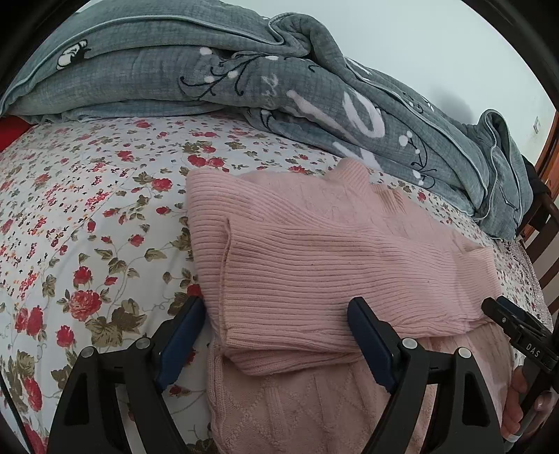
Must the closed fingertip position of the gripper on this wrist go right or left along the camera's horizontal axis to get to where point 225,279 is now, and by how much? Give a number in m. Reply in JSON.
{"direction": "left", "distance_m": 0.023}

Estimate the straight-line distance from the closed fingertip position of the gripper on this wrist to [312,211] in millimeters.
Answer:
84

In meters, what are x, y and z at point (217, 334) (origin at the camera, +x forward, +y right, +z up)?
(0.087, -0.026, -0.040)

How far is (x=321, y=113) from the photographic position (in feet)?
0.899

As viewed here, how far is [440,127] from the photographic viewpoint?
29.0 centimetres

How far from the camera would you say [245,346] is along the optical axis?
8.0 cm

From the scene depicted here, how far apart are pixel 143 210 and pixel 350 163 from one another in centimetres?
22.7

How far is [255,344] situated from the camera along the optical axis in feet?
0.268

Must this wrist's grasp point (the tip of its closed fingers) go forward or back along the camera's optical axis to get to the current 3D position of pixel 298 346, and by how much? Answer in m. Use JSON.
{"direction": "back", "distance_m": 0.043}

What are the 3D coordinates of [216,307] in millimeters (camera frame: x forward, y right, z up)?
(92, -27, -30)

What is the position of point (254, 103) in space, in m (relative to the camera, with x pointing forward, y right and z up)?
(0.279, -0.032, 0.213)

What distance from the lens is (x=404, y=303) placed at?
12.1 cm

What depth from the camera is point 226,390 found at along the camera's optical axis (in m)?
0.077

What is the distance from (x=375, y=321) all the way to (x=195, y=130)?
310 mm

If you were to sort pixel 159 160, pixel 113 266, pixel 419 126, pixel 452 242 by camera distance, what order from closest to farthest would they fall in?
pixel 113 266 → pixel 159 160 → pixel 452 242 → pixel 419 126

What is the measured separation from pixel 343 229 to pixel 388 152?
0.877ft

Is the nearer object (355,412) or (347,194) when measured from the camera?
(355,412)

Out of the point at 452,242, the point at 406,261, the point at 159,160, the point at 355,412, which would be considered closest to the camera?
the point at 355,412

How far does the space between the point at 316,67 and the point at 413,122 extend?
0.659 ft

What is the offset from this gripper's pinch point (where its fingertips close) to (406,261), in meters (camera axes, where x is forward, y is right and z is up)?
(0.017, 0.104, 0.020)

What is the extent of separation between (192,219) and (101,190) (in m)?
0.108

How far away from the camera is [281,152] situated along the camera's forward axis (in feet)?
0.890

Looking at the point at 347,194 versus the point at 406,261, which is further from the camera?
the point at 347,194

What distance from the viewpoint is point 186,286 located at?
4.52 inches

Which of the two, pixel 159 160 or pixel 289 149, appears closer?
pixel 159 160

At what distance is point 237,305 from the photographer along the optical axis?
92 millimetres

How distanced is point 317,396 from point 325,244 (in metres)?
0.089
